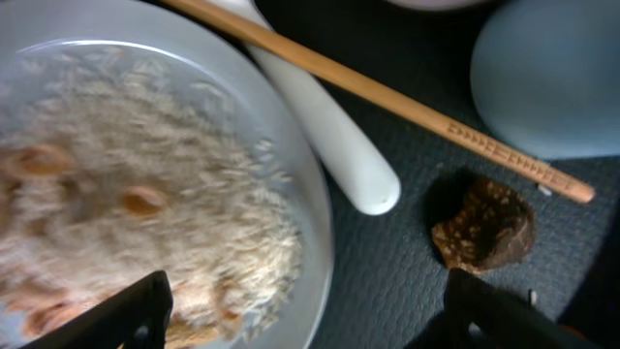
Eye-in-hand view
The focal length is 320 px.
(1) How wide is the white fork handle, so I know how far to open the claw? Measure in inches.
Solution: about 0.7 in
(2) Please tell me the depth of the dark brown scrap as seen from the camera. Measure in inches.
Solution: about 4.8 in
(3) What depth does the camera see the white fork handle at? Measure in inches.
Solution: about 5.2 in
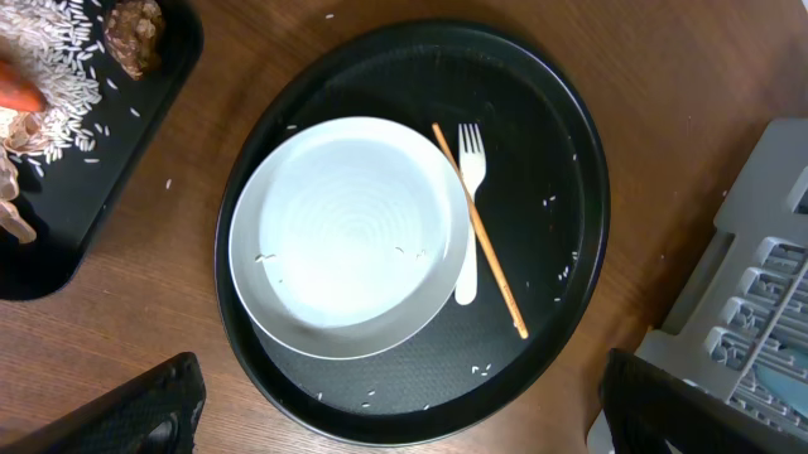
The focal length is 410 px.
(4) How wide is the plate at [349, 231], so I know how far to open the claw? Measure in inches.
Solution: about 7.3 in
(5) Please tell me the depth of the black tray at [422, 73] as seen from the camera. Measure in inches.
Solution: about 12.5 in
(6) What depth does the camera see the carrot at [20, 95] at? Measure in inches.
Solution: about 8.6 in
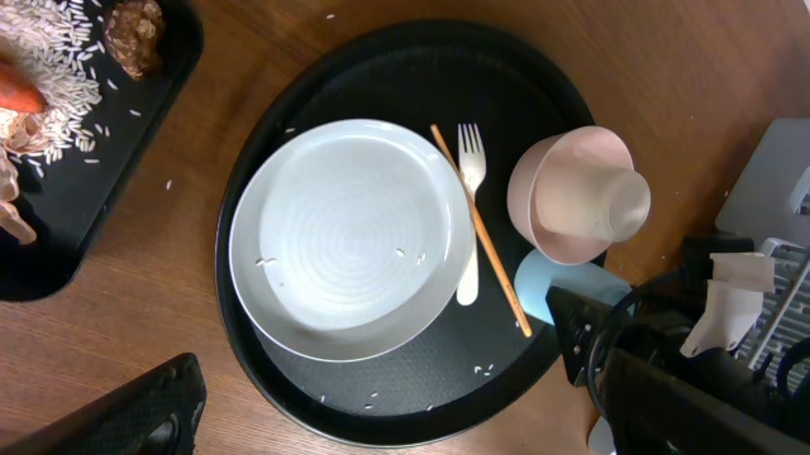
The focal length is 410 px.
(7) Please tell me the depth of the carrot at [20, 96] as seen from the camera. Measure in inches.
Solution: about 8.6 in
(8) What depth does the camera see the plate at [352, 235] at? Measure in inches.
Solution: about 12.7 in
